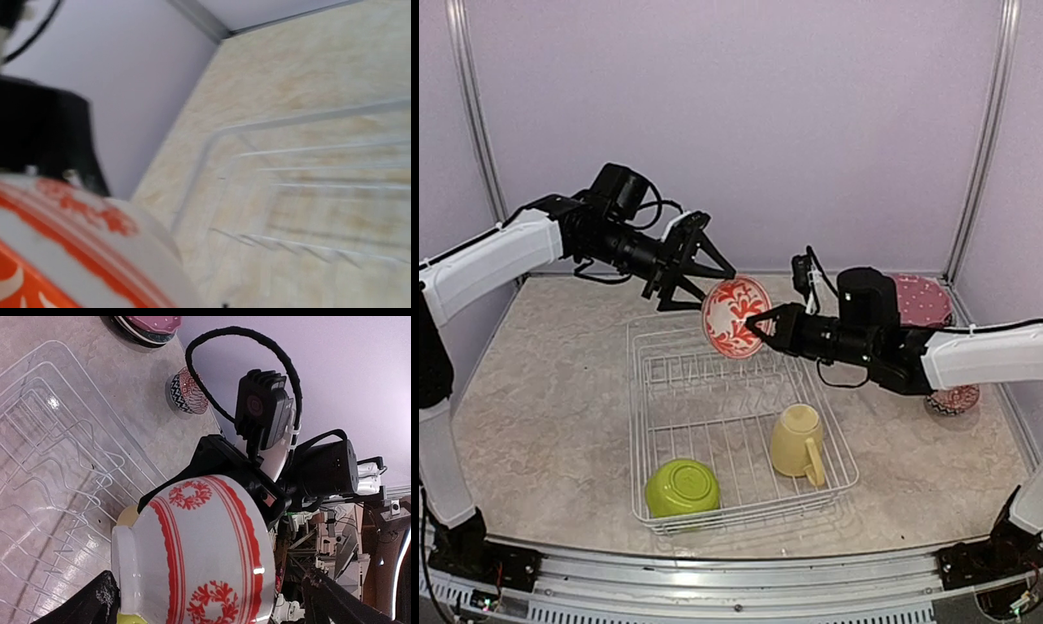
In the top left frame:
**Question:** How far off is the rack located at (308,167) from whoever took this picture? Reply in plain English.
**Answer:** The rack located at (308,167) is at a depth of 0.366 m.

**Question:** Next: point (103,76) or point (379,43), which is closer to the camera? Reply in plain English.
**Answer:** Weighing point (103,76) against point (379,43) for camera distance, the nearer is point (379,43).

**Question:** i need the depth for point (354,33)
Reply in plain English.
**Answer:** The z-distance from the camera to point (354,33) is 0.417 m.

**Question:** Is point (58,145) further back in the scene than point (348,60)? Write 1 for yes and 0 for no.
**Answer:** 0

